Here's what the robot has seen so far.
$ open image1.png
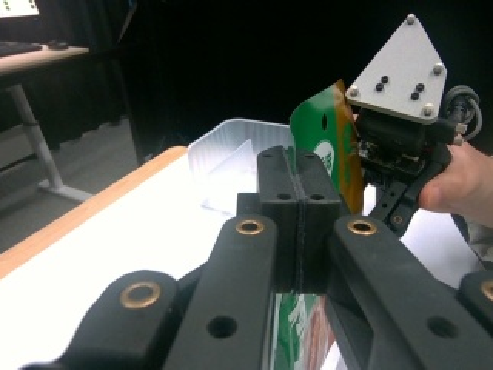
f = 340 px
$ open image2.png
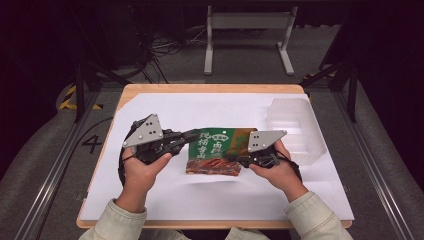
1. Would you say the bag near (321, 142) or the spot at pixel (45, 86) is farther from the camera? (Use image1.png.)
spot at pixel (45, 86)
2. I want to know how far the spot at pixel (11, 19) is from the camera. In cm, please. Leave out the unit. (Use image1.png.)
162.0
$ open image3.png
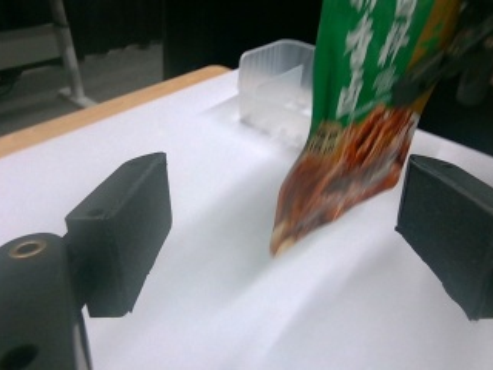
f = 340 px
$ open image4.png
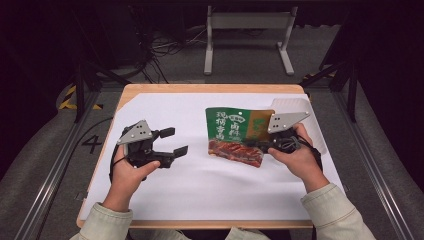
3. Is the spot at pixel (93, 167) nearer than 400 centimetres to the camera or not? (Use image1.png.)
Yes
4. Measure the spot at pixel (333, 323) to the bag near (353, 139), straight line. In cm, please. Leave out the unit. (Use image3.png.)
14.7
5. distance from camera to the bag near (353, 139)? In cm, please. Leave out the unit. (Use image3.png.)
21.3
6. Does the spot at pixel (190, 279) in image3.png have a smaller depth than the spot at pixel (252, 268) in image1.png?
No
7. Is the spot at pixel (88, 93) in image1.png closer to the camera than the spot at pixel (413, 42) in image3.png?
No
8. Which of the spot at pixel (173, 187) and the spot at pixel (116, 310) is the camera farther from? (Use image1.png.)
spot at pixel (173, 187)
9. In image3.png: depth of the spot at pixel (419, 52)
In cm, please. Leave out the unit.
21.8
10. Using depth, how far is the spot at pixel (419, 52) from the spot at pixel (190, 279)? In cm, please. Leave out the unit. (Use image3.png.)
24.2
